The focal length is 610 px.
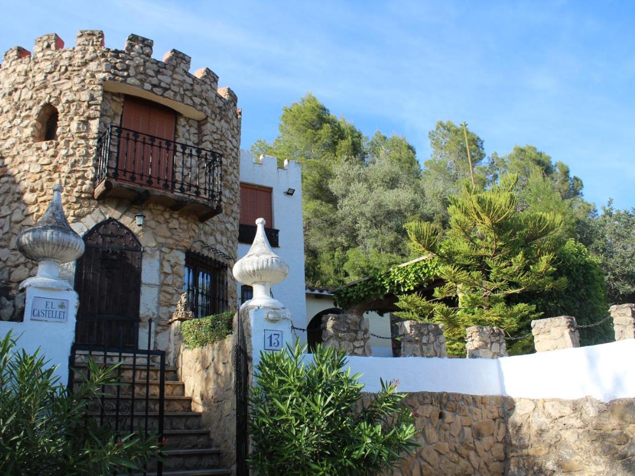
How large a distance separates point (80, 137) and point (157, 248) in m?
2.28

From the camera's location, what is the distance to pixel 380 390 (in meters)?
6.46

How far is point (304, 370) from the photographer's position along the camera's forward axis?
5749 millimetres

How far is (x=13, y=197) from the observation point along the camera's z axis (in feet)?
32.9

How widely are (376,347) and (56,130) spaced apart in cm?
990

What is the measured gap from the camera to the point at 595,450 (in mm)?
6959

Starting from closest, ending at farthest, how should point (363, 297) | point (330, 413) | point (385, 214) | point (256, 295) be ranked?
point (330, 413) < point (256, 295) < point (363, 297) < point (385, 214)

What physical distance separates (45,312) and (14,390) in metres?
1.06

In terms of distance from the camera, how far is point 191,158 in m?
11.1

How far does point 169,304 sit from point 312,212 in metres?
14.7

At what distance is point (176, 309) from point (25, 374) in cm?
503

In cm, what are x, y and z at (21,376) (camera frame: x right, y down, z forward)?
(-218, 103, 449)

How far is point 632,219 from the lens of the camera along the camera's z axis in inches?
859

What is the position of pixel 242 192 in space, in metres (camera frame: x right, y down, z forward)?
(-1.93, -1.16, 15.77)

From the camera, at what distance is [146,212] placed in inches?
402

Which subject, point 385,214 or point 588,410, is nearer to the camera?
point 588,410

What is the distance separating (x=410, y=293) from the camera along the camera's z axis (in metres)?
14.0

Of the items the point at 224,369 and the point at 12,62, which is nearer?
the point at 224,369

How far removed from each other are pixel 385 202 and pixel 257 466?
17489mm

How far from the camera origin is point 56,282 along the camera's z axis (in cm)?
564

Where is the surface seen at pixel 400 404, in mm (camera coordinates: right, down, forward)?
(962, 1924, 7116)

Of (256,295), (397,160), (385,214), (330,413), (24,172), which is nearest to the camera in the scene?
(330,413)

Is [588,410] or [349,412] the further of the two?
[588,410]
